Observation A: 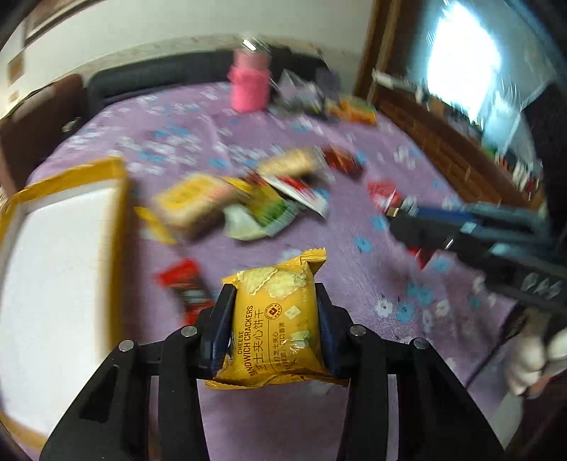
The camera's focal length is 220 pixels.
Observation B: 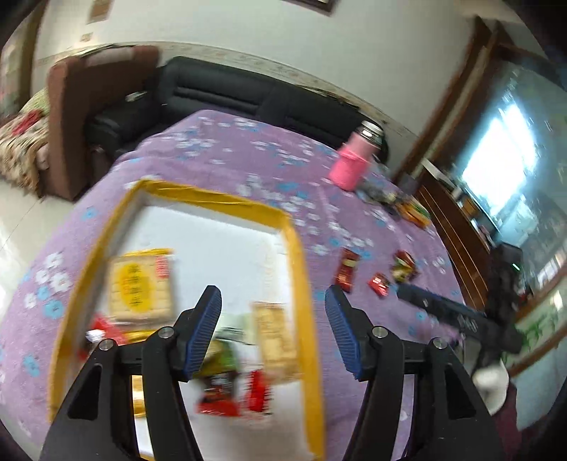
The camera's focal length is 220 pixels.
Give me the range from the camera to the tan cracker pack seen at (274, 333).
0.206m
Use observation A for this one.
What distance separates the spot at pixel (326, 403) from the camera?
0.117m
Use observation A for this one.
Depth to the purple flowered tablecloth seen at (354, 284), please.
0.186m
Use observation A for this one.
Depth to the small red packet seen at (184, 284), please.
0.155m
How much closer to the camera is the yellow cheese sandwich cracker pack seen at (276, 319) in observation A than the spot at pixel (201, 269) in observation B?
0.157m
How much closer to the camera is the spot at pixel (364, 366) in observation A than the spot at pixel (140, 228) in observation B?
0.189m
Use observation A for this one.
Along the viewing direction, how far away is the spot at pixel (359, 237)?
0.225m
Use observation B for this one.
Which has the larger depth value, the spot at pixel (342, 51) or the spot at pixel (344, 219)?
the spot at pixel (342, 51)
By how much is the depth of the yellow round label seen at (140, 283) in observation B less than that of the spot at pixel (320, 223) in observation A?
0.051m
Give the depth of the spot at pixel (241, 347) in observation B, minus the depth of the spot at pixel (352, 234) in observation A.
-0.036m
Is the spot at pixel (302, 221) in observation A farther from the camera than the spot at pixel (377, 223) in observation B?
no
